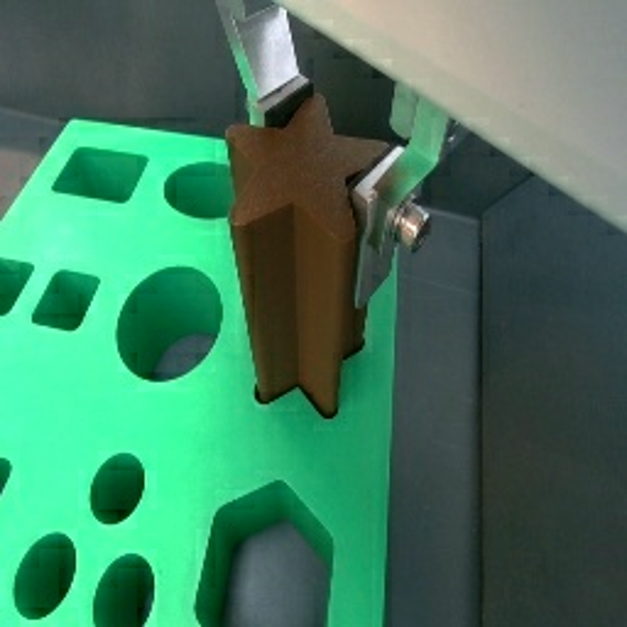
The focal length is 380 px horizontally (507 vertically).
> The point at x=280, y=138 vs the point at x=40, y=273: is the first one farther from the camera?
No
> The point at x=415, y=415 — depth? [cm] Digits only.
22.4
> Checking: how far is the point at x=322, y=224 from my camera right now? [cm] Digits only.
10.9
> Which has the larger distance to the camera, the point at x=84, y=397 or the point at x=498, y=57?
point at x=84, y=397
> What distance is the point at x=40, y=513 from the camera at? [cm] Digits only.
15.0
